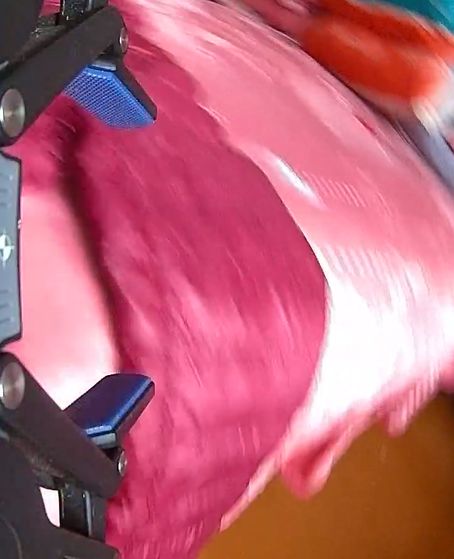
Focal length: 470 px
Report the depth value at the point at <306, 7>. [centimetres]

About 117.7 cm.

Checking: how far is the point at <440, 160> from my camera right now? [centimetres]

About 94.9 cm.

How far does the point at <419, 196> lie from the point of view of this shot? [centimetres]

About 67.5 cm.

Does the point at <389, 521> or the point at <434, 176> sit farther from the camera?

The point at <434, 176>.

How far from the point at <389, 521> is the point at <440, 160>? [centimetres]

About 77.7 cm.

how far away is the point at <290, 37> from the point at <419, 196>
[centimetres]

About 76.6 cm.

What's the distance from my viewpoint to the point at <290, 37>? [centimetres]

About 118.8 cm.

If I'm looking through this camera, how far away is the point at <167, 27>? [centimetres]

About 57.7 cm.

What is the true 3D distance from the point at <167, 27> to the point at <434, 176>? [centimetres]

About 63.6 cm.

